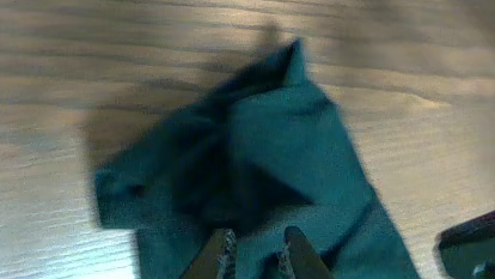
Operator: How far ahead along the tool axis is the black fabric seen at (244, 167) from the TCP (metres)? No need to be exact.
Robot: 0.11 metres
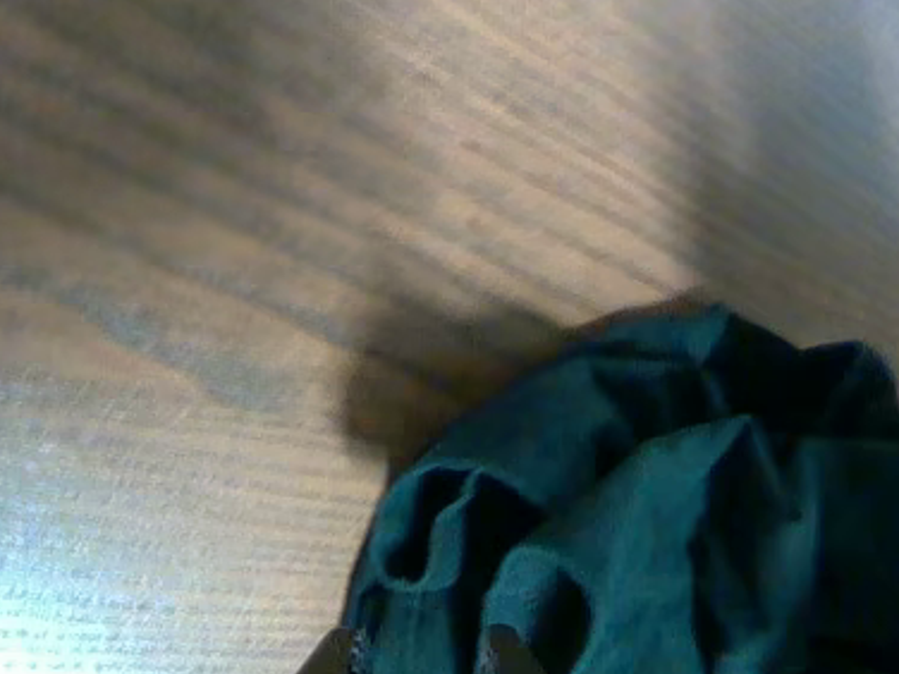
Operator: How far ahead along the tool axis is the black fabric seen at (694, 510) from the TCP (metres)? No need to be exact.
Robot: 0.11 metres
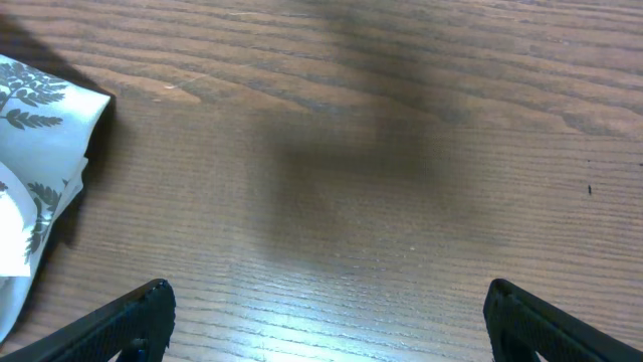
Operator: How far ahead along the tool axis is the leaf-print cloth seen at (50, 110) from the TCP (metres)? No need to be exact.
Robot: 0.12 metres
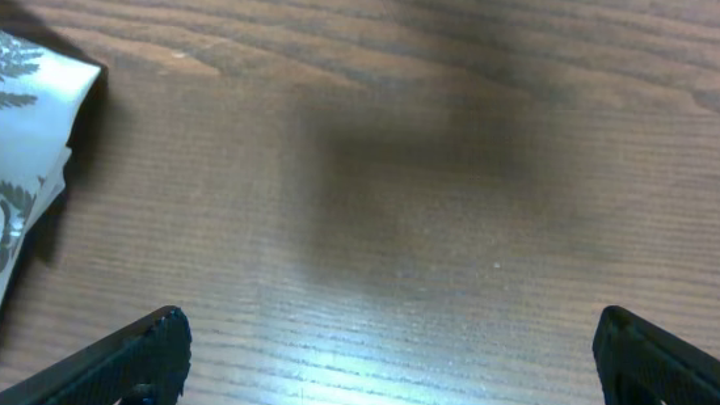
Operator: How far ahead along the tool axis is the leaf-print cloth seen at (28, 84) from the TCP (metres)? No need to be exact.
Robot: 0.12 metres
